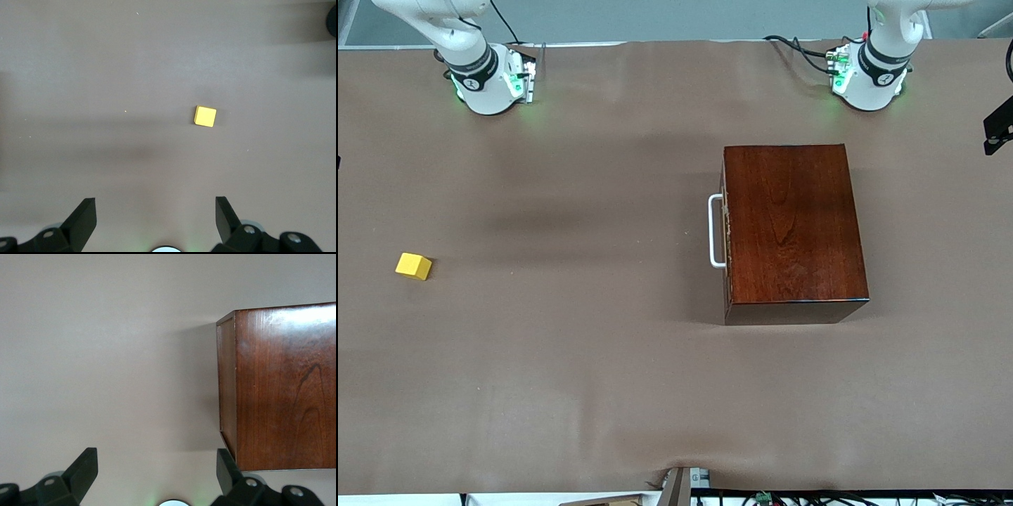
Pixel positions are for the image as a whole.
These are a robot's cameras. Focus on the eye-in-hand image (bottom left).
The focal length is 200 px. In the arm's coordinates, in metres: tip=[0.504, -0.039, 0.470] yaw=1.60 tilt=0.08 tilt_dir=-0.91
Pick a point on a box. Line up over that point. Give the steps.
Box: at (283, 385)
Spot straight below the gripper: (176, 381)
Offset right in the image ≈ 0.223 m
Offset up in the image ≈ 0.016 m
Image right, in the arm's axes = (cos(yaw), sin(yaw)) = (cos(1.60), sin(1.60)) = (-0.029, 1.000)
Image up, in the arm's axes = (-sin(yaw), cos(yaw)) = (-1.000, -0.029)
Move = offset right × image right + offset up × image up = 0.223 × (-0.029, 1.000) + 0.016 × (-1.000, -0.029) = (-0.022, 0.223) m
Target = tip + move = (0.504, -0.039) + (-0.022, 0.223) = (0.482, 0.184) m
Length of the move = √((-0.022)² + 0.223²) = 0.224 m
Lined up to begin with (within 0.02 m)? 0.224 ≥ 0.02, so no
